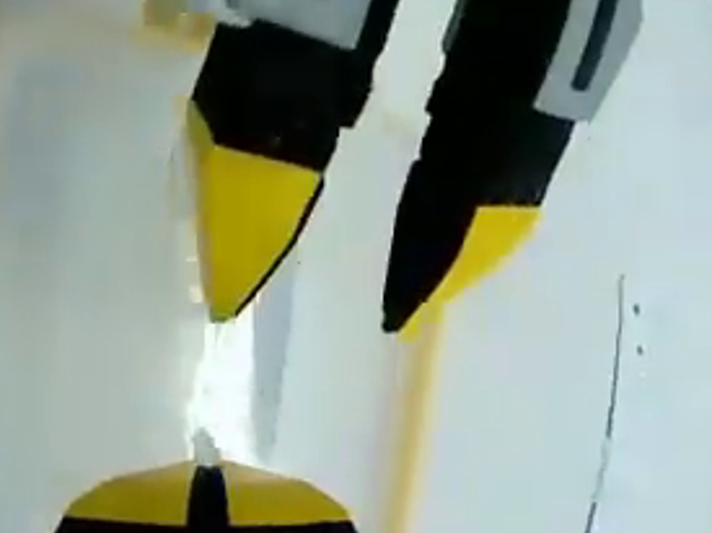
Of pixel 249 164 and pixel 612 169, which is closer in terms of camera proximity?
pixel 249 164

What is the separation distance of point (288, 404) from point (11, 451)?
114mm

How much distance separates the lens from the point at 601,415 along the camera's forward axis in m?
0.382

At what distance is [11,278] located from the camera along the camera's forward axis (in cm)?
16.5

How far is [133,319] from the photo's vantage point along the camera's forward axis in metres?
0.191

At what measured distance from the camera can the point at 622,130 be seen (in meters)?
0.441

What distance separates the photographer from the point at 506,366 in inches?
12.28

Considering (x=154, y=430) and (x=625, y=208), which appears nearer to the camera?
(x=154, y=430)

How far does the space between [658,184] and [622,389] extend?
0.206 meters

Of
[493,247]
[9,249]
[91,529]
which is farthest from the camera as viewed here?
[9,249]

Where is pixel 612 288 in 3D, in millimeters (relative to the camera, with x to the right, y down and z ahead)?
(204, 19, 397)

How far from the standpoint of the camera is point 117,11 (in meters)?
0.194

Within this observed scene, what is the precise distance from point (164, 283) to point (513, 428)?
226 millimetres

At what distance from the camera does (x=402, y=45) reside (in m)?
0.285

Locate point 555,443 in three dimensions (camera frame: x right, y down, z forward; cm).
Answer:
(14.1, 11.8, 34.2)

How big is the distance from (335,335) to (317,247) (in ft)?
0.131

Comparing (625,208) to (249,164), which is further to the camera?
(625,208)

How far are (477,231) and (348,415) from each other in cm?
14.9

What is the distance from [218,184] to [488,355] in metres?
0.242

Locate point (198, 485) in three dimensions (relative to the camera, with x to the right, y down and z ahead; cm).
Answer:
(-2.9, 4.3, 9.8)

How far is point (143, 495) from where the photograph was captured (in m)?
0.087

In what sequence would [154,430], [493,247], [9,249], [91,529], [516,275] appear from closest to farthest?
[91,529]
[493,247]
[9,249]
[154,430]
[516,275]

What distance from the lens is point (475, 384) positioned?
0.295 meters
